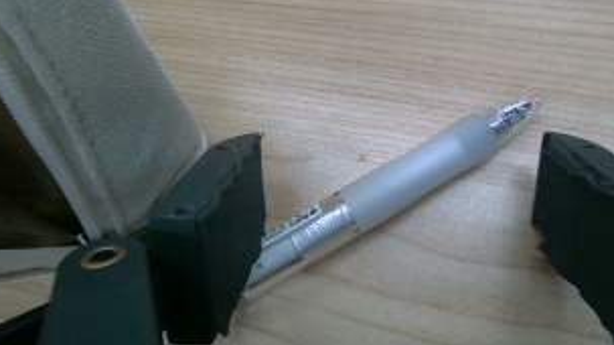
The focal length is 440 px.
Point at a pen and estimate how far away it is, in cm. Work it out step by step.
Position in the image: (381, 193)
Opposite edges: (375, 170), (398, 210)
Apparent size = sqrt((398 - 375)^2 + (210 - 170)^2) = 46 px
True size: about 1.1 cm
Depth = focal length * true size / apparent size = 440 * 1.1 / 46 = 10.5 cm
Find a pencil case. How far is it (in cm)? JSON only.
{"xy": [69, 136], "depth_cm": 6.8}
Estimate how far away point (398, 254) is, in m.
0.106
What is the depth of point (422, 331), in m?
0.099
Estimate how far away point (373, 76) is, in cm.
12.4
